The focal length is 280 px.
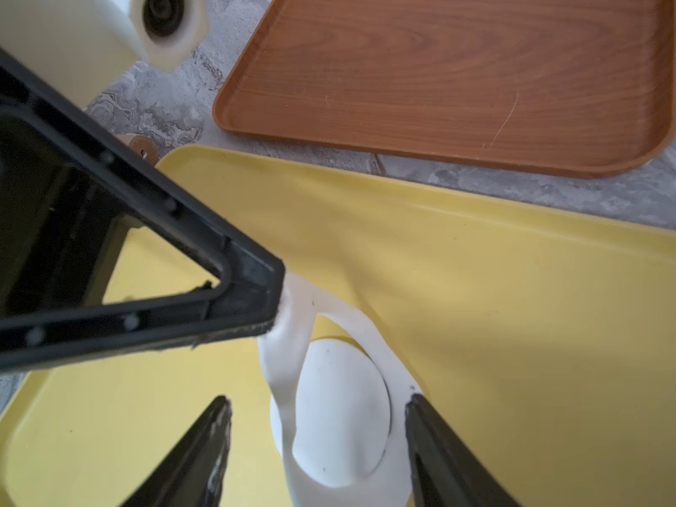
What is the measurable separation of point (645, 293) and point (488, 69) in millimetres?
157

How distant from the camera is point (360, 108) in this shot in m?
0.22

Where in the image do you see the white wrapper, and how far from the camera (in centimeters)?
[339,407], 14.8 centimeters

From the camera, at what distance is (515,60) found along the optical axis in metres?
0.20

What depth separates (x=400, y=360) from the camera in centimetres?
15.1

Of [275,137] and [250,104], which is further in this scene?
[250,104]

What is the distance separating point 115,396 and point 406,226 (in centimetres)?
22.1

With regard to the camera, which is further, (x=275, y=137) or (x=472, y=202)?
(x=275, y=137)

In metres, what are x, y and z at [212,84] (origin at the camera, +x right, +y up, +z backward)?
(-0.135, 0.169, -0.293)

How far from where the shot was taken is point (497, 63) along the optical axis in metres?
0.21

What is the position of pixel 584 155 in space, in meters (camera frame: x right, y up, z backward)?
(0.137, 0.051, -0.167)

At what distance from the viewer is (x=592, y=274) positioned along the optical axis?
5.70 inches

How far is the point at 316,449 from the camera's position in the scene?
0.14 meters

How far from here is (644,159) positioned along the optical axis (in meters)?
0.15

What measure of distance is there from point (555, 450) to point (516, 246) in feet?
0.28

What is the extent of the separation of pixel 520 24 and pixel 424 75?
0.07 metres

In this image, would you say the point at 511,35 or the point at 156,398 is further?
the point at 511,35

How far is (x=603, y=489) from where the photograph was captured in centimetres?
11.8
